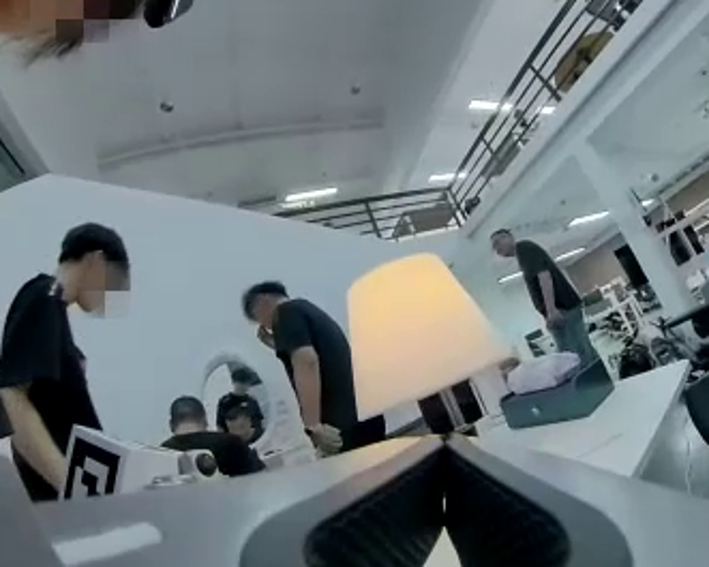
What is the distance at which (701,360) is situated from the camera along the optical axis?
1.413 m

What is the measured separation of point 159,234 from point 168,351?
3.005 ft

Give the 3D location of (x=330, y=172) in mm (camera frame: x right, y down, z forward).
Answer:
(-599, -2522, 7376)

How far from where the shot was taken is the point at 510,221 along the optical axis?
4.051 meters

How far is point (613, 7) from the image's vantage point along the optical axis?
1.861 metres

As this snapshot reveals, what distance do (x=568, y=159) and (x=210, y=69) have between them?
5292 millimetres

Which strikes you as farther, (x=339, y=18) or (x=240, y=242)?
(x=339, y=18)

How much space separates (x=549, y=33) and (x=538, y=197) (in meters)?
2.009

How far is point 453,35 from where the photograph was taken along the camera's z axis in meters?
3.863

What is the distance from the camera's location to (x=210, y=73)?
4677 mm

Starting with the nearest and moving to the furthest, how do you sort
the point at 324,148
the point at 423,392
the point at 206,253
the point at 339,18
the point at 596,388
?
the point at 423,392, the point at 596,388, the point at 206,253, the point at 339,18, the point at 324,148

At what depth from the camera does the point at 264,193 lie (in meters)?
7.568

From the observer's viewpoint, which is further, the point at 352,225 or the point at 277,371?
the point at 352,225

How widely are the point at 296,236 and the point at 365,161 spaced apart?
16.661 ft

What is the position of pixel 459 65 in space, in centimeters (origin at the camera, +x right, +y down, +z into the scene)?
(140.8, -335.5, 418.6)

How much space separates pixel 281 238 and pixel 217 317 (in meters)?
0.797

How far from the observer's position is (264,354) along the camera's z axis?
2332mm

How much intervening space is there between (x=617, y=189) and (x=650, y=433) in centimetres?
300.1

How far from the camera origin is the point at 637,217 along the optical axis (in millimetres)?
2131

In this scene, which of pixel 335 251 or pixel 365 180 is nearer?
pixel 335 251

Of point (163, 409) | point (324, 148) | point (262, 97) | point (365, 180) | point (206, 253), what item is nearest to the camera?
point (163, 409)

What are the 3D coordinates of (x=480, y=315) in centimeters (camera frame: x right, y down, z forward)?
(15.4, 4.1, 37.7)

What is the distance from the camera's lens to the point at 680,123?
2568 mm
